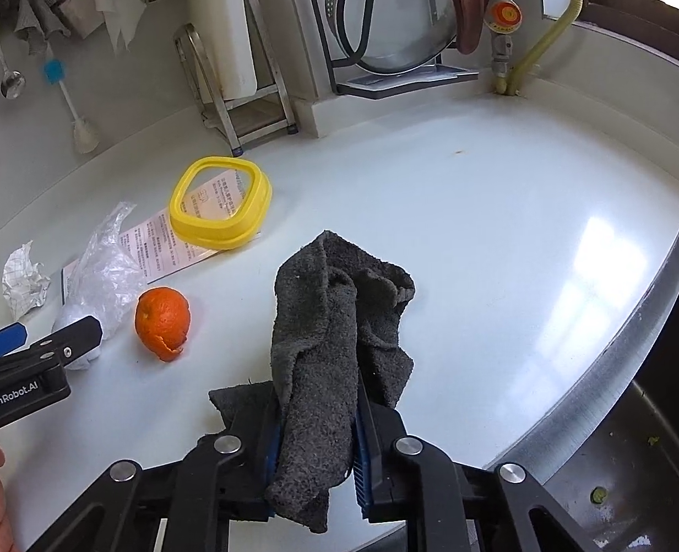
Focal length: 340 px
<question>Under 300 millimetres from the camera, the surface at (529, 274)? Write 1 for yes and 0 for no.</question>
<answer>1</answer>
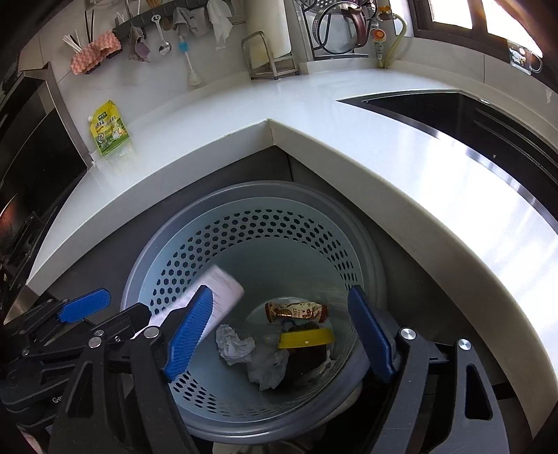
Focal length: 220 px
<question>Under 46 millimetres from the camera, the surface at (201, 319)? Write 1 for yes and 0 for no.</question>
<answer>0</answer>
